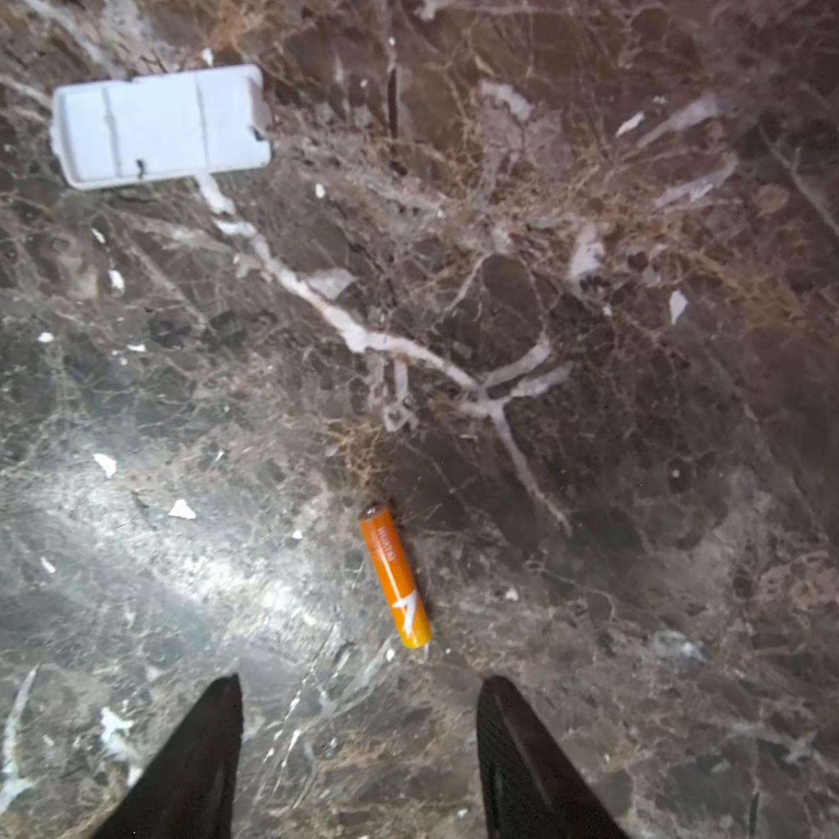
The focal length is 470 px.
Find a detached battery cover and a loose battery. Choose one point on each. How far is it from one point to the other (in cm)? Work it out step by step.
Detached battery cover: pixel (162, 124), depth ≈ 13.5 cm
Loose battery: pixel (394, 578), depth ≈ 14.6 cm
Offset across the image ≈ 14.2 cm
Depth offset = 14.6 - 13.5 = 1.1 cm
Total distance = √(offset across the image² + depth offset²) = √(14.2² + 1.1²) = 14.2 cm
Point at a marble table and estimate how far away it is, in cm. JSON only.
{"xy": [708, 435], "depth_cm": 14.4}
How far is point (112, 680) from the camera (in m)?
0.17
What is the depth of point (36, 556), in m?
0.16
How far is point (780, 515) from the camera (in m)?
0.15
